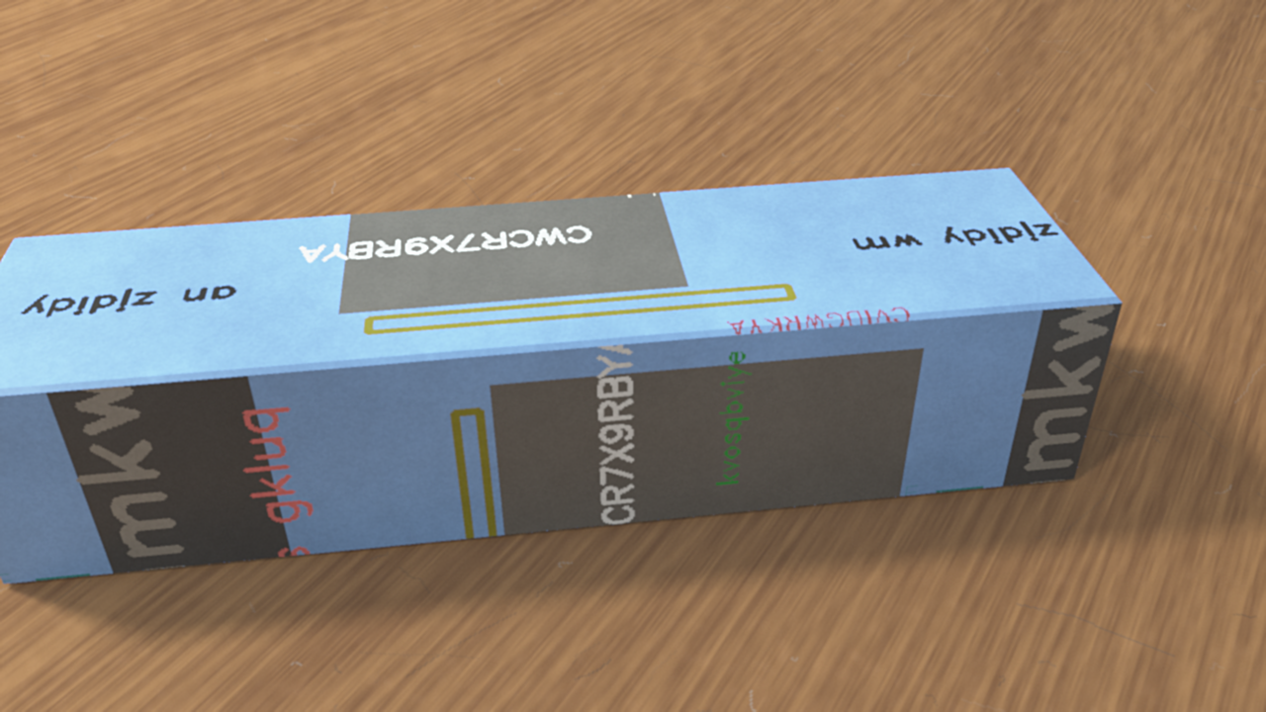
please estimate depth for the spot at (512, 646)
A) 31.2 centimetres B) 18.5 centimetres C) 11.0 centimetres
B
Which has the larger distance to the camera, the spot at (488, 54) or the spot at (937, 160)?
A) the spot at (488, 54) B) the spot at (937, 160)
A
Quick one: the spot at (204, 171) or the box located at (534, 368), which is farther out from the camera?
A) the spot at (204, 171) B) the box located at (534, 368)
A
